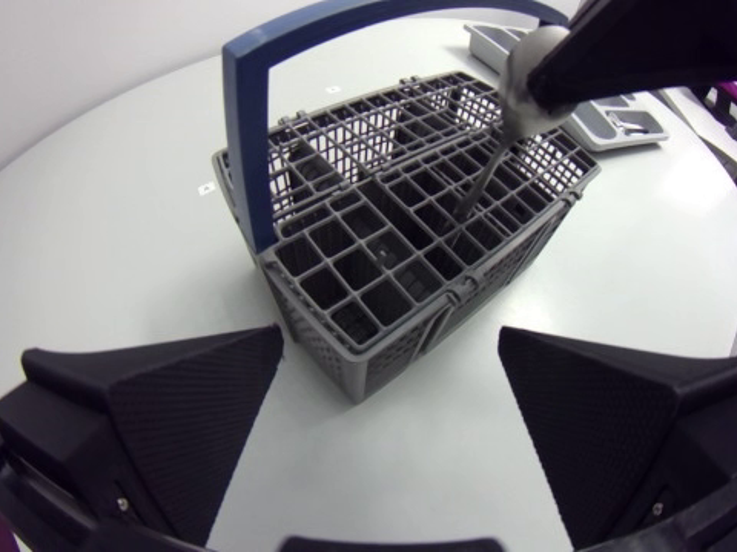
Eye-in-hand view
The camera is separated from the basket located at (376, 261) by 14.6 cm.
Pixel (487, 347) lies at roughly 25.5 cm from the camera.
The estimated distance from pixel (346, 45) to the basket located at (376, 261) is 56.5 cm.
Of pixel (518, 522) and pixel (309, 290), the camera is farther from pixel (518, 522).
Measured from the camera, pixel (346, 45) is 53.1 cm away.
Pixel (585, 155) lies at a distance from pixel (518, 522) of about 26.7 cm.
